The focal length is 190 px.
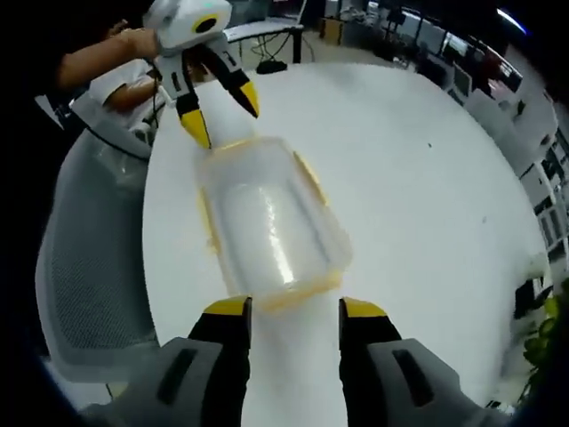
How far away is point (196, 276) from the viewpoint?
0.204 meters

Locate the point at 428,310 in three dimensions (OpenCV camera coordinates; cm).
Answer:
(18.2, 12.5, 17.8)

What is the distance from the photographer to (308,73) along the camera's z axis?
45.2cm

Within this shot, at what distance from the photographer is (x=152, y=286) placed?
195 millimetres

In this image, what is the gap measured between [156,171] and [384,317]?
1.282 ft

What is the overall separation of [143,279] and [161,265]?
12.2cm

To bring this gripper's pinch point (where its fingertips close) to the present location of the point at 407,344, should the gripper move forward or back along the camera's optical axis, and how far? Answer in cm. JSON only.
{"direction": "back", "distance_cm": 7.8}

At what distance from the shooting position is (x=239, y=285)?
0.661ft

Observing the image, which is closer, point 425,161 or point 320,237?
point 320,237

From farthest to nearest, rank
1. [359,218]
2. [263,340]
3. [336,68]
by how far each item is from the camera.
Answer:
[336,68]
[359,218]
[263,340]

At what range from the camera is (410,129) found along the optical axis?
33.6 cm

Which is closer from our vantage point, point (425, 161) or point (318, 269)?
point (318, 269)

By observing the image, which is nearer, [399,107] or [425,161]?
[425,161]

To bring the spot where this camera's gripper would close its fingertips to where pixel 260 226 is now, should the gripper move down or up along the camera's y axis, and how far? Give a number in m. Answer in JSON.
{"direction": "up", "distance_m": 0.042}

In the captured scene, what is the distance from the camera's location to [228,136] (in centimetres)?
31.1

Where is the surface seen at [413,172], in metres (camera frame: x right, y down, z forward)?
(0.216, -0.077, 0.277)

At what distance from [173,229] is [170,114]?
36.5 cm

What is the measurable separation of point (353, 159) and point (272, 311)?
250 millimetres

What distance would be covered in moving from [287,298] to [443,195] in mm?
311

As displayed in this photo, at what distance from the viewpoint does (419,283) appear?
196mm

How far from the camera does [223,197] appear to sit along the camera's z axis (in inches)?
9.96

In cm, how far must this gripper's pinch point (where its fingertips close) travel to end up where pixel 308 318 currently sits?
8.1

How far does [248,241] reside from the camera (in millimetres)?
225

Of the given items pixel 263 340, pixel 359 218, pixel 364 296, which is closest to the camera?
pixel 263 340

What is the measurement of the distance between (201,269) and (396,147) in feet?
1.250

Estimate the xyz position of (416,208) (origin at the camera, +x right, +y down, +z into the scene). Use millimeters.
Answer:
(192, -11, 245)

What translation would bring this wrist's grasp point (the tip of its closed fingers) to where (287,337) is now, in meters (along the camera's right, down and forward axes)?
(-0.016, 0.078, 0.048)
